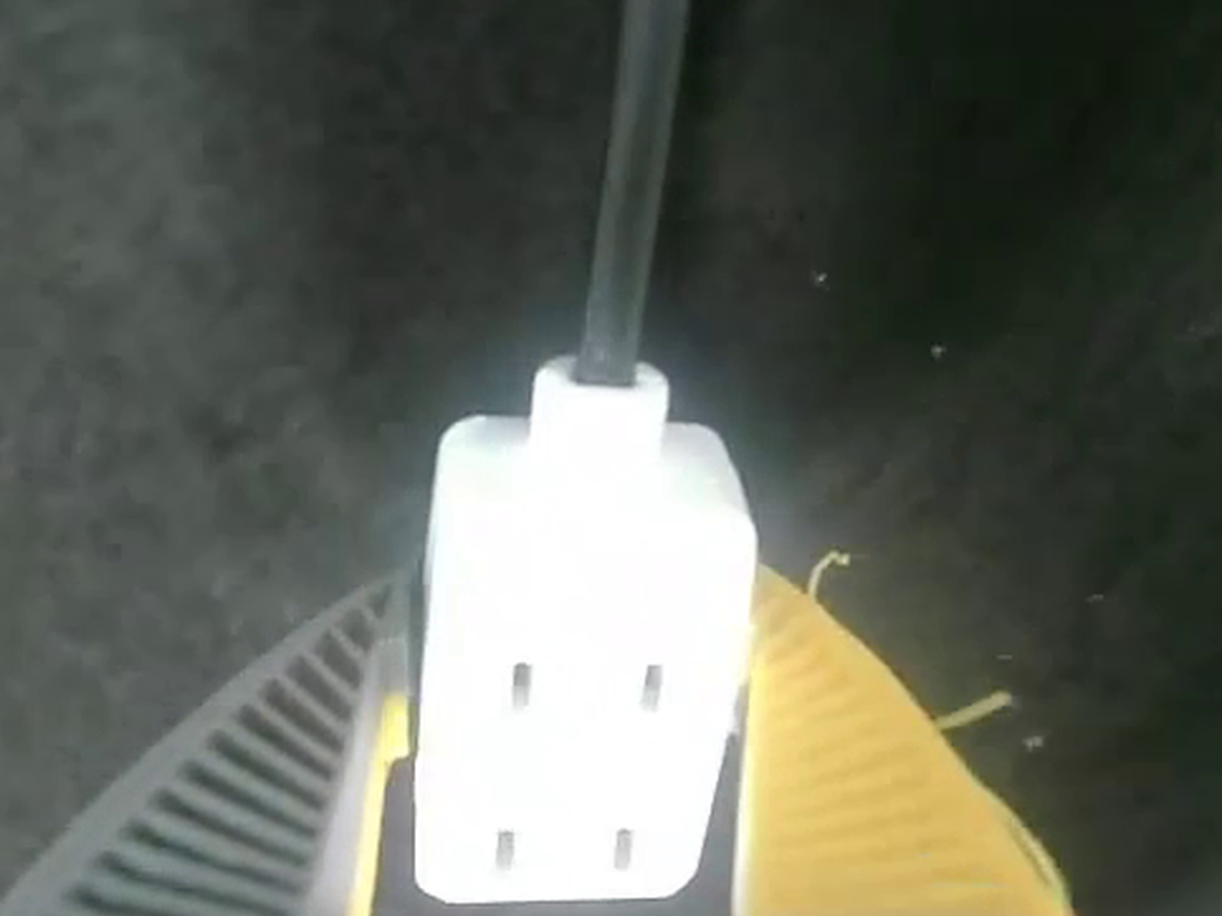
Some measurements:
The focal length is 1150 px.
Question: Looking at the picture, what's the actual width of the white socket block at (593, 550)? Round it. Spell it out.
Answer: three centimetres

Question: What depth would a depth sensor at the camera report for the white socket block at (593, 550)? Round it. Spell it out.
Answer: eleven centimetres

